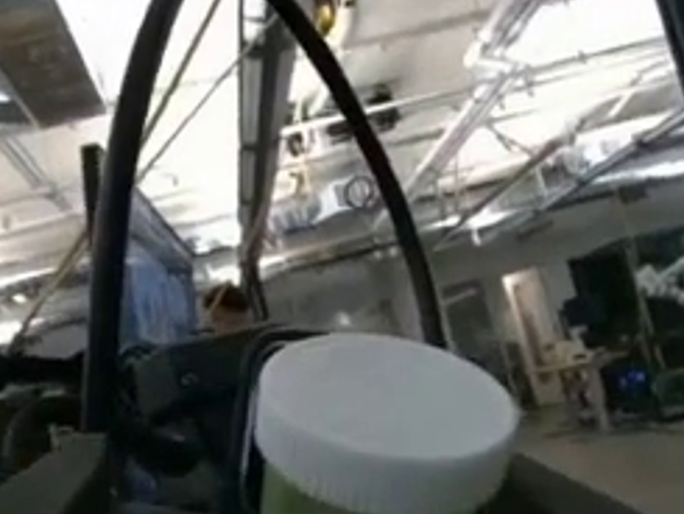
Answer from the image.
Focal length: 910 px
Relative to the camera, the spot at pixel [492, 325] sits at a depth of 5.70 m.
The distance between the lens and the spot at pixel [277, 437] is 0.09 m.
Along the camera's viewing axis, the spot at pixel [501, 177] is 5.83 m out.
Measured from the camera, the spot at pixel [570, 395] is 5.63 m away.
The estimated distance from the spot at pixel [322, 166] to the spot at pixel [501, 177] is 1.25 m.
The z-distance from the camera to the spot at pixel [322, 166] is 5.21 m.
